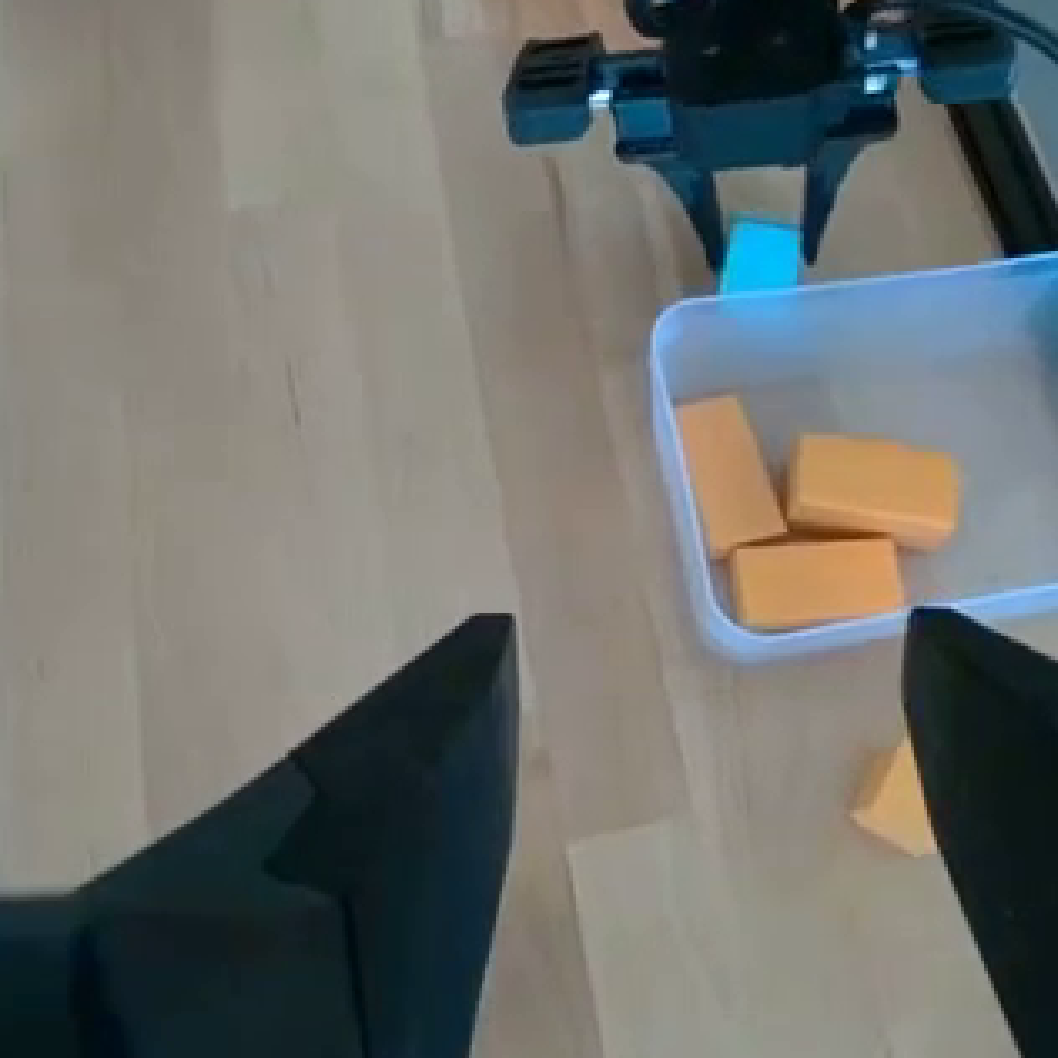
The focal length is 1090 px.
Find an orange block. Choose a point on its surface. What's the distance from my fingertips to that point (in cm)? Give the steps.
Where the fingertips would meet: pixel (709, 678), depth ≈ 10.9 cm
Orange block: pixel (808, 580), depth ≈ 41.3 cm
Ahead = object depth - fingertip depth = 41.3 - 10.9 = 30.4 cm
Right of the fingertips ≈ 6.7 cm
Down from the fingertips ≈ 1.5 cm
Total distance = √(ahead² + right² + down²) = √(30.4² + 6.7² + 1.5²) = 31.2 cm
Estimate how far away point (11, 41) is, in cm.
49.7
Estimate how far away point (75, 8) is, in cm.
50.6
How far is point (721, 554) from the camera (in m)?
0.420
